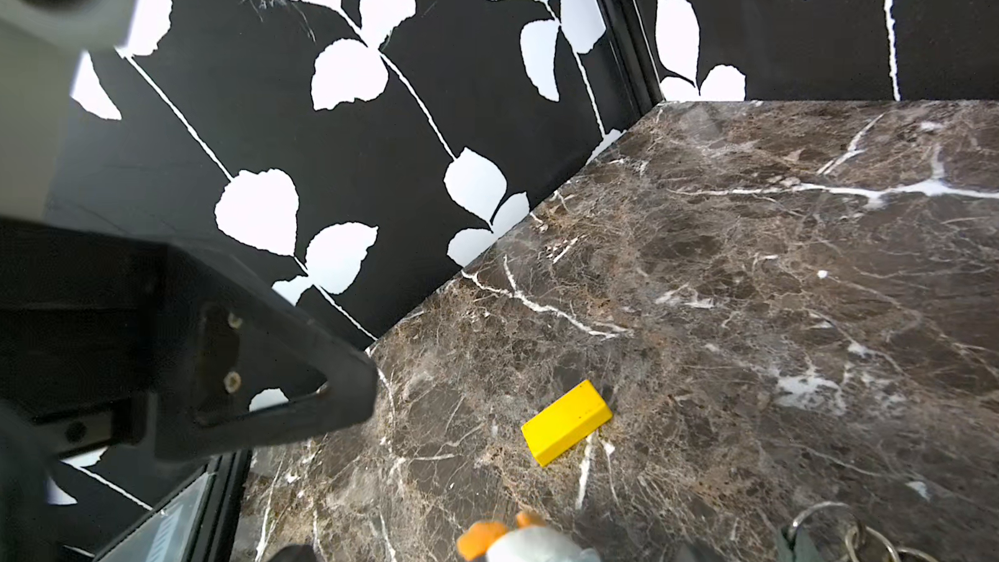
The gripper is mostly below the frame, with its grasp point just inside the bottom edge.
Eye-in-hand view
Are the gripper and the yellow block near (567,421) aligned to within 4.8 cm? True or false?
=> false
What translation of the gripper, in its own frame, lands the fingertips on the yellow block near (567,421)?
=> 5.1 cm right, then 9.6 cm down, then 16.5 cm forward
